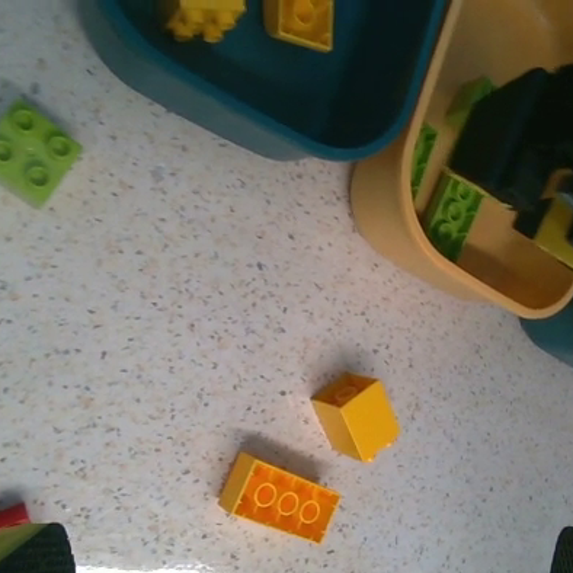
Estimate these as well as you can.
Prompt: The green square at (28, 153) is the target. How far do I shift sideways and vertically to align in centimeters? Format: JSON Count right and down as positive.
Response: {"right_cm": -12.0, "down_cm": -3.9}

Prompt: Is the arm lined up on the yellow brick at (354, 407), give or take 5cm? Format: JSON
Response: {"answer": false}

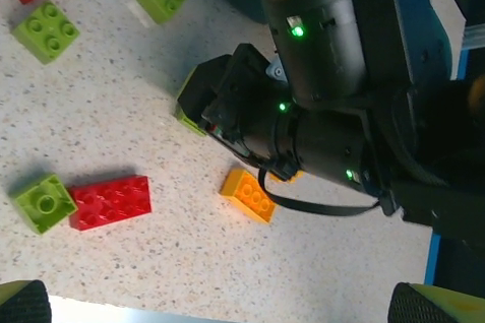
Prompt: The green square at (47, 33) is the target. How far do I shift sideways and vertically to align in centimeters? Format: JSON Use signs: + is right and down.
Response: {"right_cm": -12.1, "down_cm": -2.5}

